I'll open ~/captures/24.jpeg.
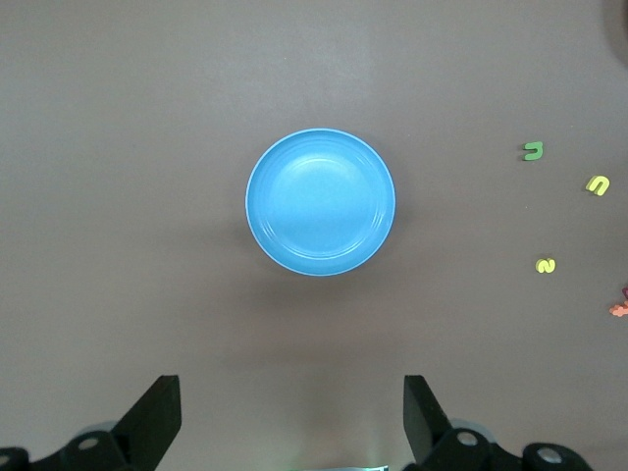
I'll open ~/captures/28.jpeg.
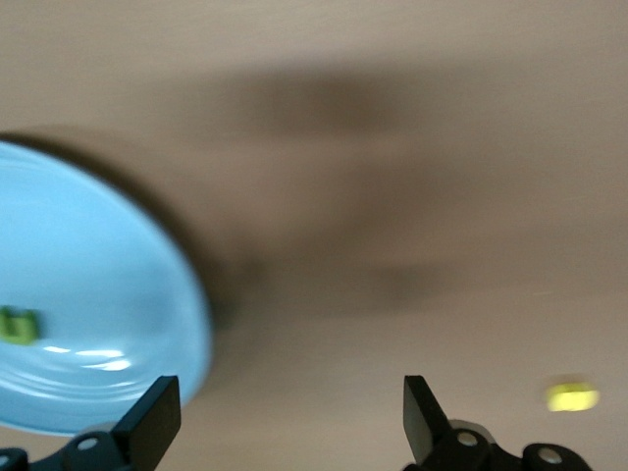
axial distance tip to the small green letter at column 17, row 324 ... 61 mm
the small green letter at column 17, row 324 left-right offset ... Left by 169 mm
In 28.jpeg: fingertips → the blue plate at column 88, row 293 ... 137 mm
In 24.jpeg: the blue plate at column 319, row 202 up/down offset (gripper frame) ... Up by 81 mm
